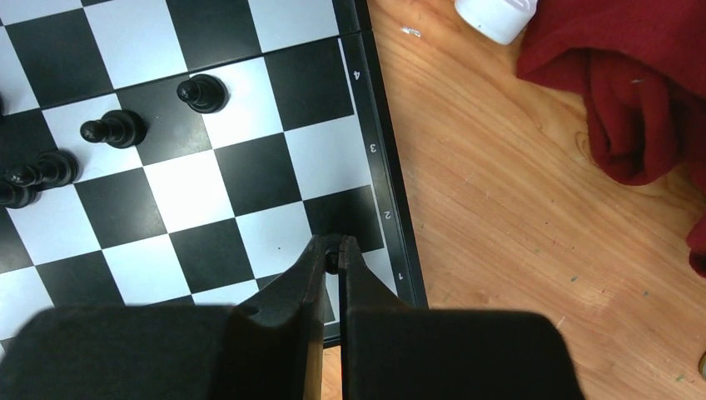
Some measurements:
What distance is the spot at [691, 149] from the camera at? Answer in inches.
6 inches
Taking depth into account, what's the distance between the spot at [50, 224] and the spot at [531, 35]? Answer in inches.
9 inches
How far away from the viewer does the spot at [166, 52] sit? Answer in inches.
6 inches
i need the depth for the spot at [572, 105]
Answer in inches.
7 inches
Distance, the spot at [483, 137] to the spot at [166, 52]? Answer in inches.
6 inches
